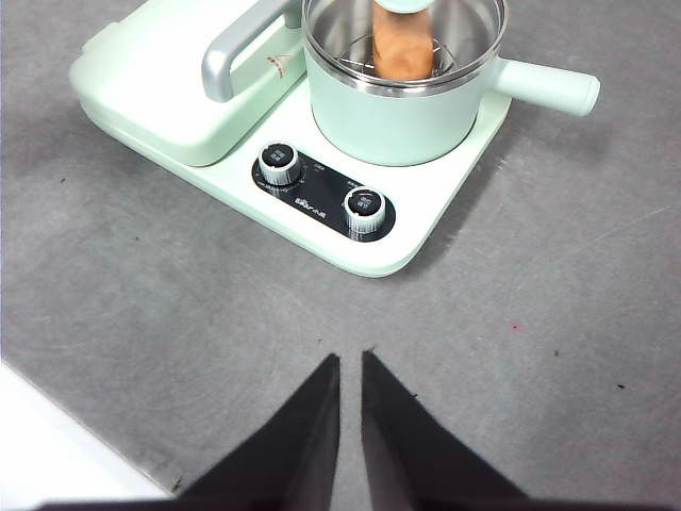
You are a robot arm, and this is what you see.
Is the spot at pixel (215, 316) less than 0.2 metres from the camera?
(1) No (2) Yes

(1)

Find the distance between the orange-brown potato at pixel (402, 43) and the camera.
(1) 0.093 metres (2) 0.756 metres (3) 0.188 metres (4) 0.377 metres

(4)

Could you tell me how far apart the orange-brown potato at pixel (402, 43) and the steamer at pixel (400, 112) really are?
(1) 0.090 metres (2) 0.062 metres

(2)

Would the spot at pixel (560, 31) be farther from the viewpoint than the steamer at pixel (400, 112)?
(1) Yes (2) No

(1)

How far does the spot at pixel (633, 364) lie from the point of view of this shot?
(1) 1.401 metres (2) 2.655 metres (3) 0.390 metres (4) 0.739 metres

(3)

